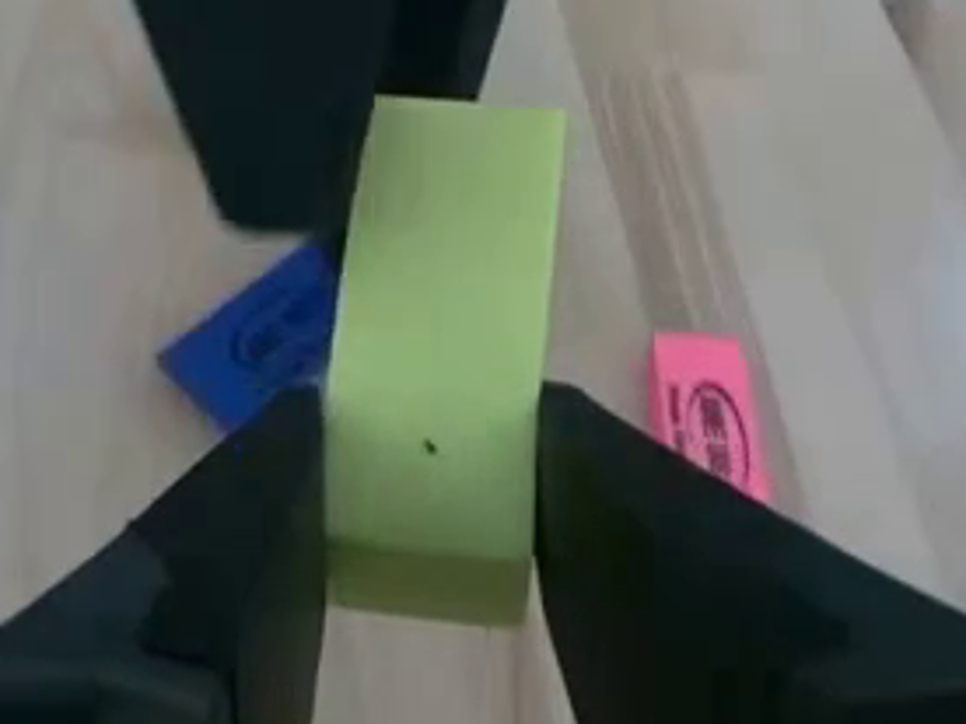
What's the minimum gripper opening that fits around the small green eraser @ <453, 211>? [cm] 1.9 centimetres.
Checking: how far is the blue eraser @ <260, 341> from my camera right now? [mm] 213 millimetres.
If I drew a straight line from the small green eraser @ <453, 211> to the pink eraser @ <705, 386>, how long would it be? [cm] 13.5 centimetres.
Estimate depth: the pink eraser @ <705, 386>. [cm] 22.3 centimetres.
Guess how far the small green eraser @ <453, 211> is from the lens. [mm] 108 millimetres.
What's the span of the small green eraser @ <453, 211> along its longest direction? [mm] 48 millimetres.
